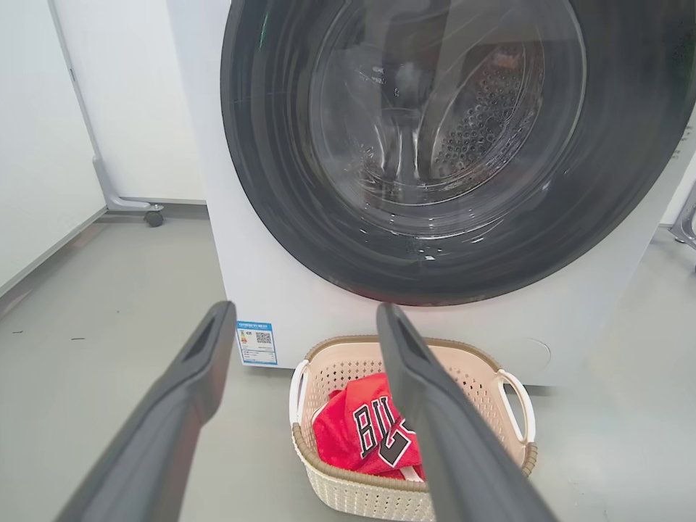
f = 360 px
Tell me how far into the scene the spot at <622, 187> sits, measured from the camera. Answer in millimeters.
371
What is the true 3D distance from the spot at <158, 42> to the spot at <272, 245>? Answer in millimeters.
764
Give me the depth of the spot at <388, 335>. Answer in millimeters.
93
